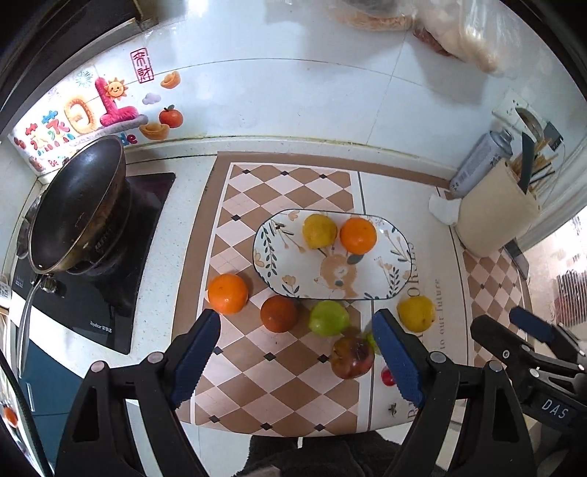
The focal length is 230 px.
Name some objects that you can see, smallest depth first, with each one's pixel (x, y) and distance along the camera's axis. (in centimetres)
1. dark red apple: [350, 357], 27.2 cm
2. dark red apple: [387, 379], 29.3 cm
3. orange fruit: [279, 313], 30.2 cm
4. green apple: [328, 318], 30.3 cm
5. yellow lemon: [417, 314], 30.6 cm
6. orange fruit: [228, 294], 31.4 cm
7. yellow lemon: [319, 231], 34.8 cm
8. orange fruit: [358, 235], 35.4 cm
9. white patterned oval plate: [282, 258], 38.0 cm
10. small red fruit: [170, 116], 38.0 cm
11. white crumpled tissue: [447, 211], 44.7 cm

